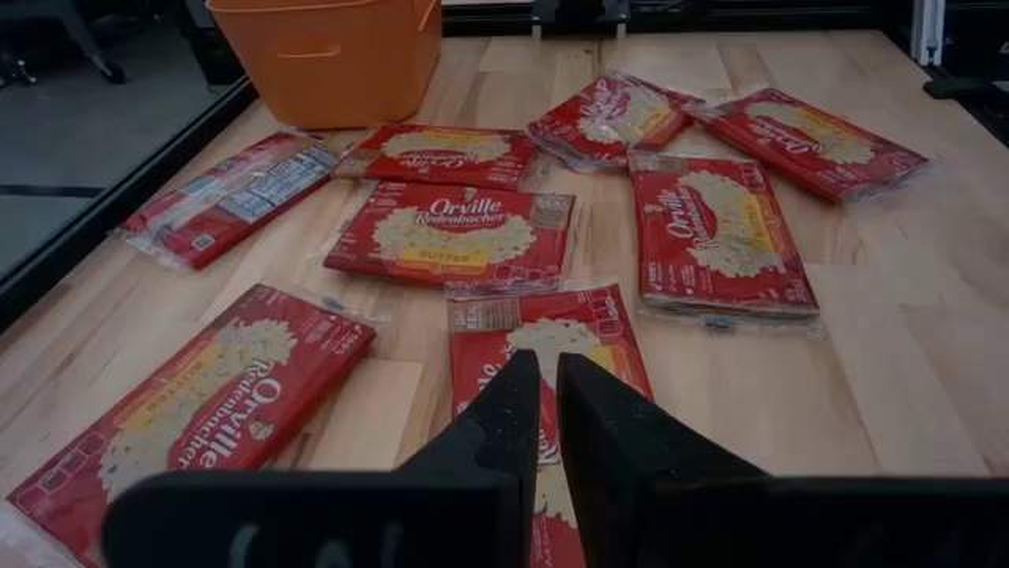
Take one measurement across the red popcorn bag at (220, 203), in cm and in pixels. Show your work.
Actual size ≈ 16.6 cm
Opposite edges: (148, 253), (312, 140)
Size in pixels = √((312 - 148)² + (253 - 140)²) = 199 px
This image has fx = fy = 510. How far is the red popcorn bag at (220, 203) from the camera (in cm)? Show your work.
Depth = focal length × actual size / size in pixels = 510 × 16.6 / 199 = 42.5 cm
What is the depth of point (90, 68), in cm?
306.2
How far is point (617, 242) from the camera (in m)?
0.365
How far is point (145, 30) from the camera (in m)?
3.468
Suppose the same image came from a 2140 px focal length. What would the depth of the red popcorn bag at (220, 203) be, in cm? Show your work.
Depth = focal length × actual size / size in pixels = 2140 × 16.6 / 199 = 178.5 cm
